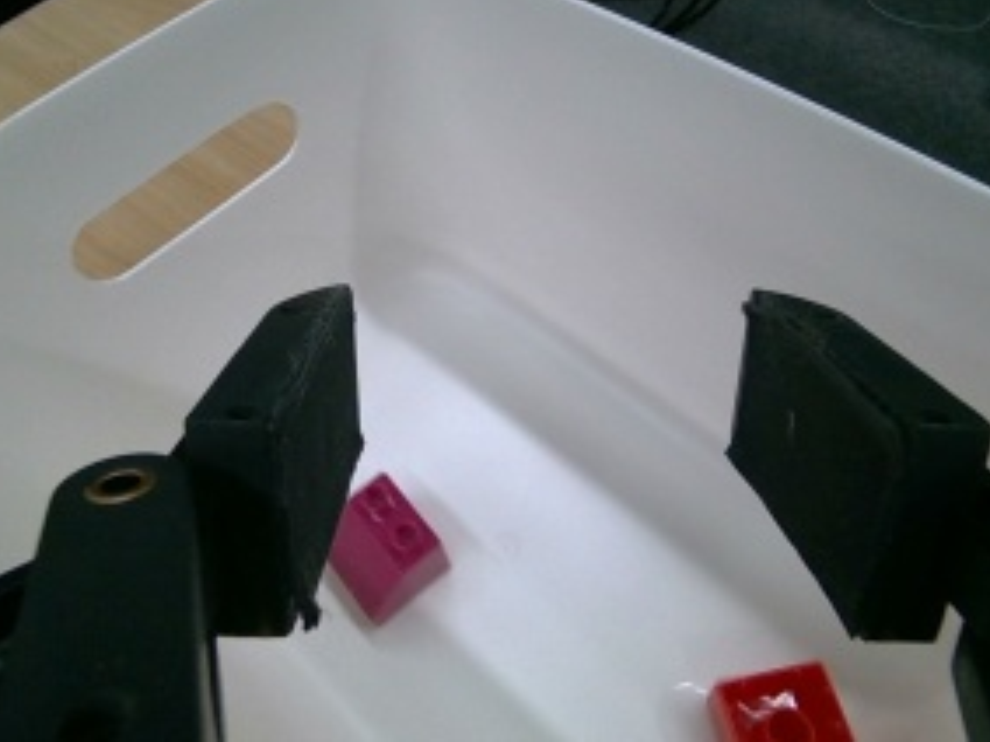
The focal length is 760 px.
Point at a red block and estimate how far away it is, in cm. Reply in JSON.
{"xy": [781, 708], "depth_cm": 21.1}
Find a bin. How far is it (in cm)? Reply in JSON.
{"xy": [582, 127], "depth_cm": 22.4}
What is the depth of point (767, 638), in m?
0.242
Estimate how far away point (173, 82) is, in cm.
21.3
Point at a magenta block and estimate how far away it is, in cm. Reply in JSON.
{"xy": [390, 544], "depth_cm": 23.8}
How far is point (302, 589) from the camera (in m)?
0.080
